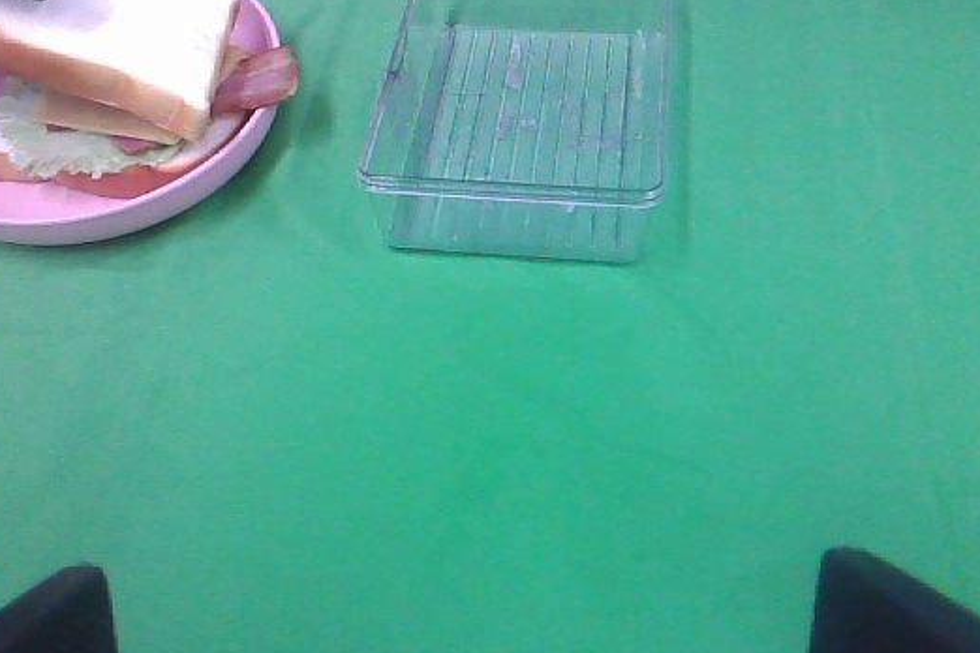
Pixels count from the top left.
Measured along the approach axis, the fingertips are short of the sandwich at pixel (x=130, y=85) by 13.7 inches.
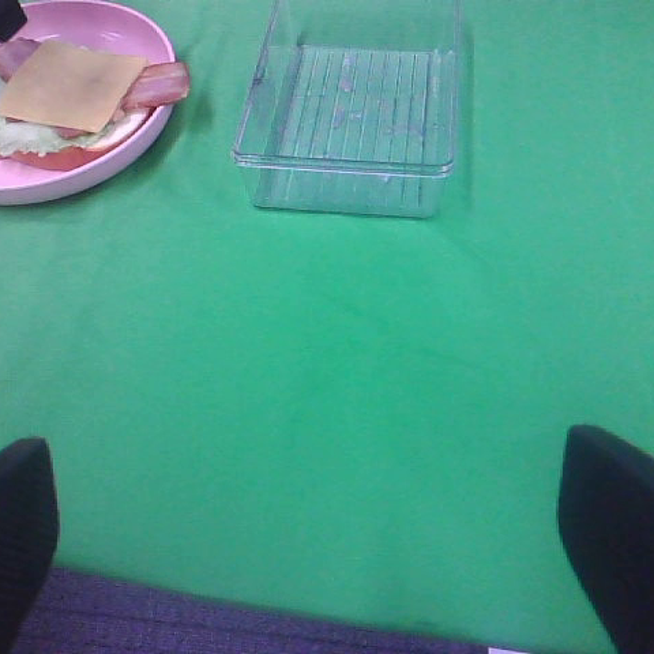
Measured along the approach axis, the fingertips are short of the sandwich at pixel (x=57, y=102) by 14.0 inches.
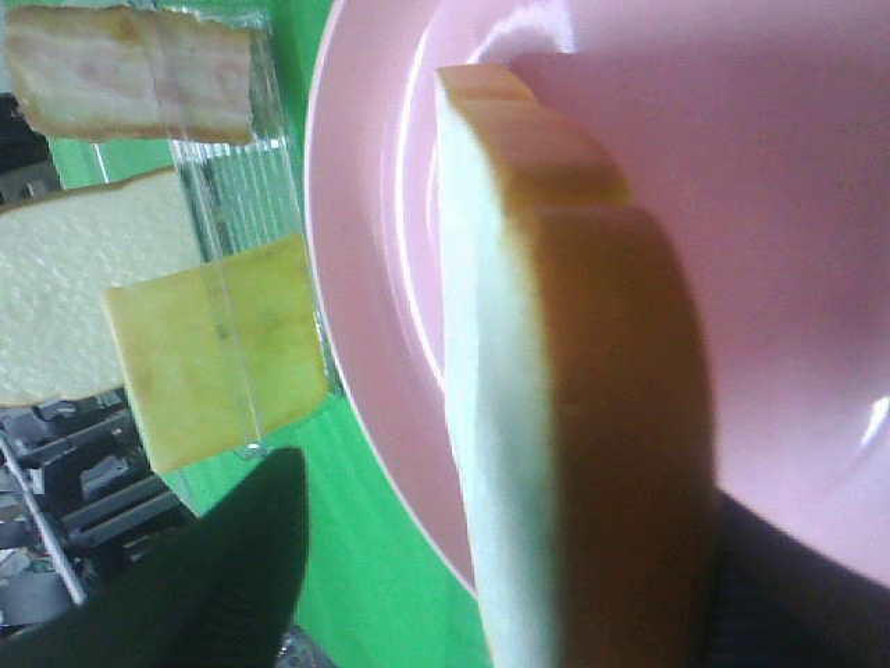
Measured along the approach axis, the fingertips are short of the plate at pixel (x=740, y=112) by 1.4 inches.
